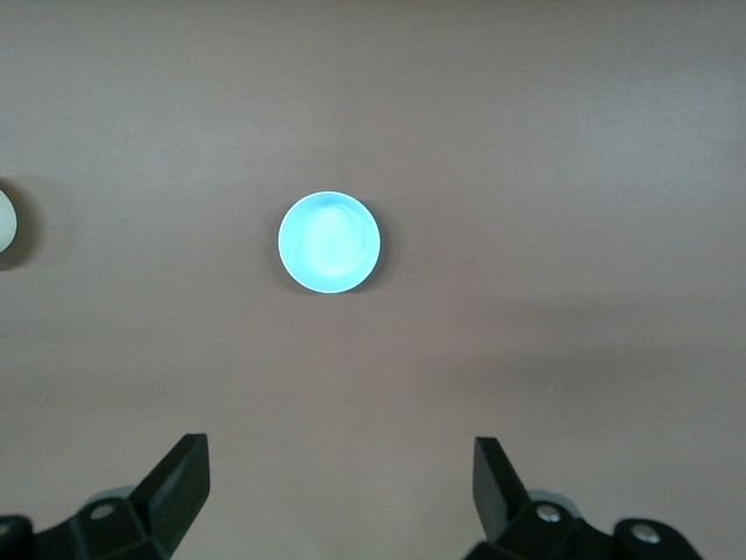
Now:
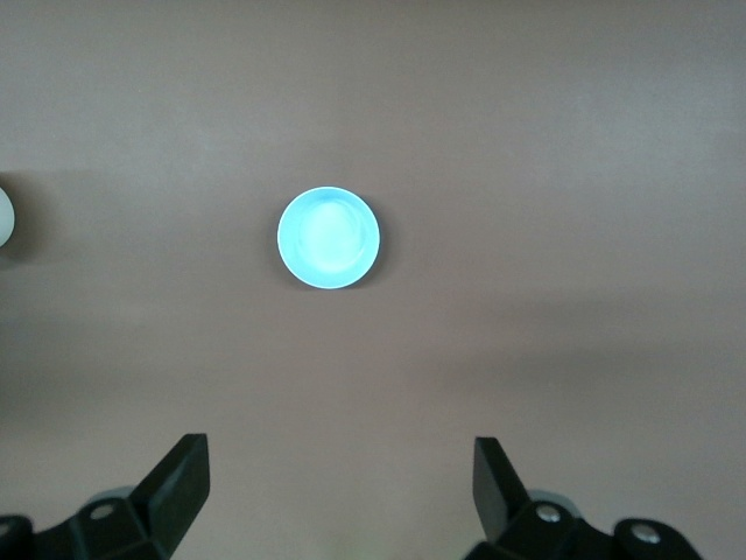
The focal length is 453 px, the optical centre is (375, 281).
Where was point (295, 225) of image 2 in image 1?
[296, 230]
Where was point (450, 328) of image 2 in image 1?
[450, 332]
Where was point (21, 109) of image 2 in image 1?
[24, 114]
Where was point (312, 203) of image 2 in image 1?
[313, 208]
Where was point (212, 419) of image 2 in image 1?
[212, 422]
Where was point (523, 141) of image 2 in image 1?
[523, 146]
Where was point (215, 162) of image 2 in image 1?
[216, 167]
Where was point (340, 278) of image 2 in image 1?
[341, 282]
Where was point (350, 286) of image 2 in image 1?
[351, 290]
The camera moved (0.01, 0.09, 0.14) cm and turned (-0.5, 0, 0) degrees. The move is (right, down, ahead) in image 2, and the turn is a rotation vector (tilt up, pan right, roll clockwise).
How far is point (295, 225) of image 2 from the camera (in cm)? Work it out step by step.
In image 1: (296, 230)
Lens distortion: small
Corrected for the turn = (296, 230) rotated by (0.5, 0, 0) degrees = (296, 226)
Disparity in x = 296 − 295 = 1 px, too small to triangulate
Depth by eye ≈ 55.6 cm
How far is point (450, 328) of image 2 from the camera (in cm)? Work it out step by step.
In image 1: (450, 332)
Lens distortion: small
Corrected for the turn = (450, 332) rotated by (0.5, 0, 0) degrees = (450, 328)
Disparity in x = 450 − 450 = 0 px, too small to triangulate
Depth by eye ≈ 58.7 cm
